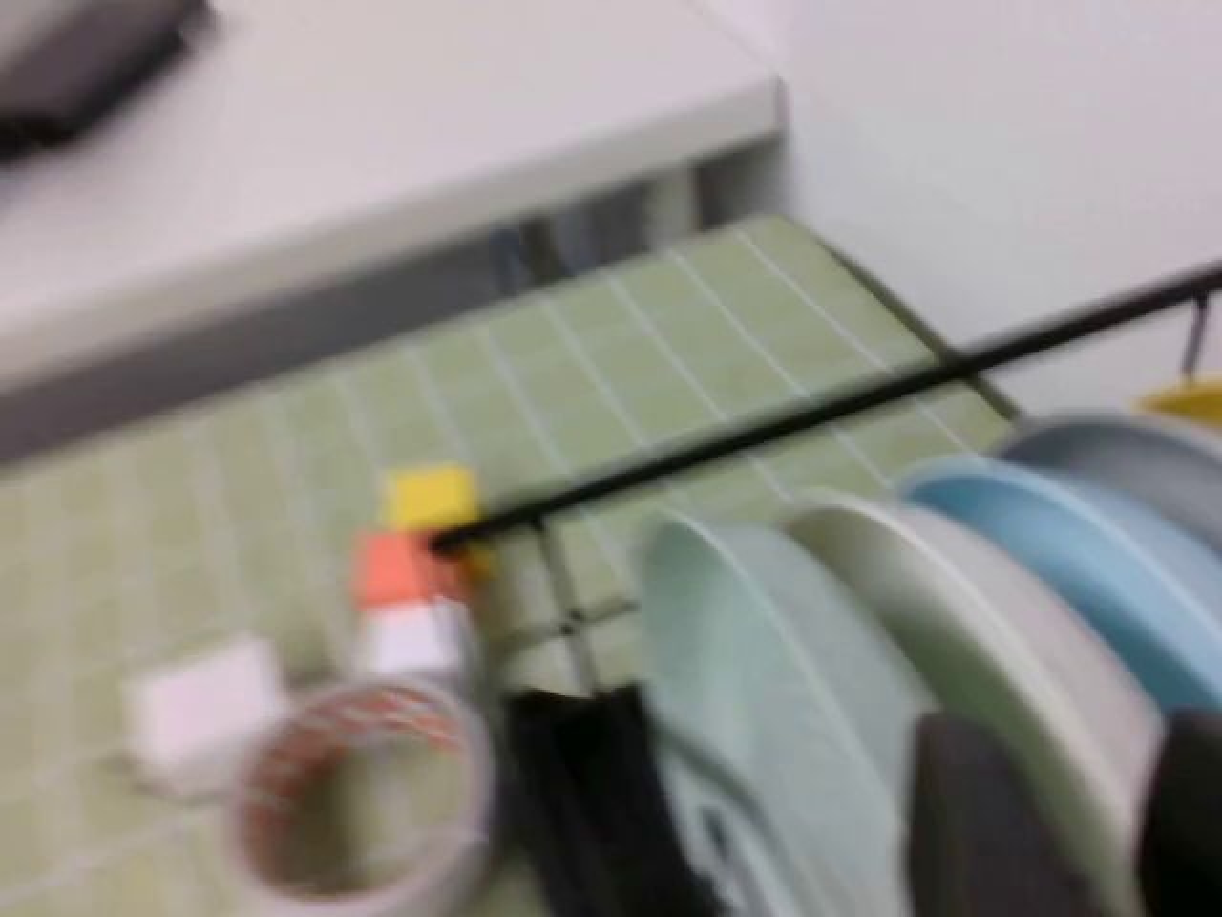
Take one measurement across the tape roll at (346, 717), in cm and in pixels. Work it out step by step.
Real span ≈ 9.0 cm
Edges: (233, 797), (493, 797)
Span in pixels = 493 − 233 = 260 px
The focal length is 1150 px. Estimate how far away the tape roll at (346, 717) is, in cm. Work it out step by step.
Distance = focal length × real span ÷ span in pixels = 1150 × 9.0 ÷ 260 = 39.8 cm
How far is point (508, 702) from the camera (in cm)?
40.6
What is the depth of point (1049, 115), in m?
0.453
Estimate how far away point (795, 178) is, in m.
0.710
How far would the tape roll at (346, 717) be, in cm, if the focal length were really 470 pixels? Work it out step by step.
Distance = focal length × real span ÷ span in pixels = 470 × 9.0 ÷ 260 = 16.3 cm
